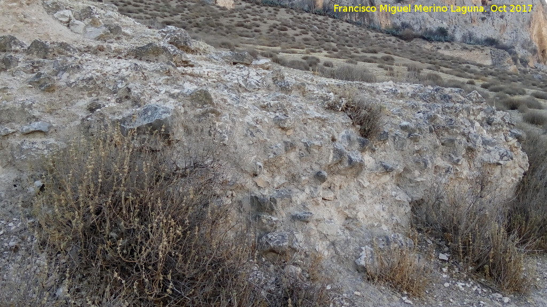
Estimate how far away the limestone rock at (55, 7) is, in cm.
475.8
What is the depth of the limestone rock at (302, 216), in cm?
340.2
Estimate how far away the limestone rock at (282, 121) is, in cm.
396.7
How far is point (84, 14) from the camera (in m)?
4.953
